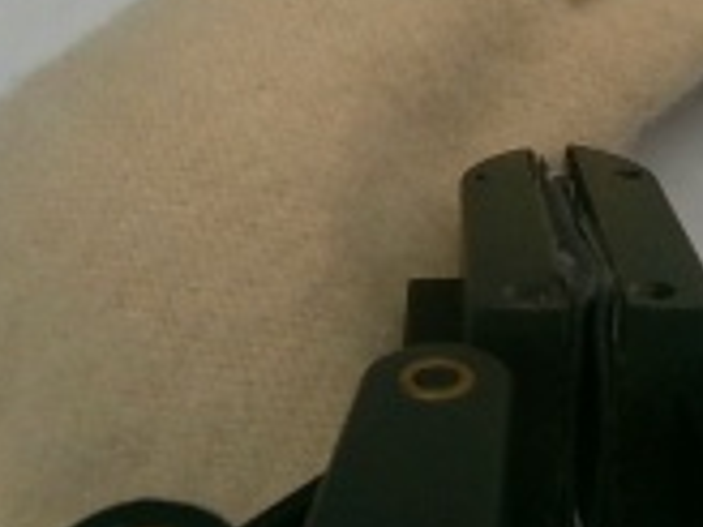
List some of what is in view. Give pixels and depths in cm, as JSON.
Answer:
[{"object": "glove", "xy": [207, 242], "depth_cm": 10.2}]

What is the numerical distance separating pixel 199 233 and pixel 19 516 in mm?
33

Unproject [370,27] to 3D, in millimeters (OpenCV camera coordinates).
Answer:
(3, -28, 110)

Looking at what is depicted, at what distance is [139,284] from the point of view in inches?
4.02

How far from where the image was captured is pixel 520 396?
7.5 centimetres

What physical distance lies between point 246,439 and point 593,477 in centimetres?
3.7

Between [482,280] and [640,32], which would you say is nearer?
[482,280]

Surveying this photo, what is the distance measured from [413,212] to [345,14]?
0.089ft

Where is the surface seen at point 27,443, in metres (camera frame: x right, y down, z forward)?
(-0.033, 0.018, 0.103)

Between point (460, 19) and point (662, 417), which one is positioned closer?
point (662, 417)

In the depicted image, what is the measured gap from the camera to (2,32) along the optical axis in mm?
159

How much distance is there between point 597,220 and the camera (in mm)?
83

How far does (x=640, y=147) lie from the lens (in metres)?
0.108

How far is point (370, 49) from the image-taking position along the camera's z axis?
0.108 m

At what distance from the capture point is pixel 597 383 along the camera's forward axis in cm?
7.4

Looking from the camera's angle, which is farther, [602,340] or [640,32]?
[640,32]

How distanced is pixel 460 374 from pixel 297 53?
54mm

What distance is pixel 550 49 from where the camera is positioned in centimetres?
11.1
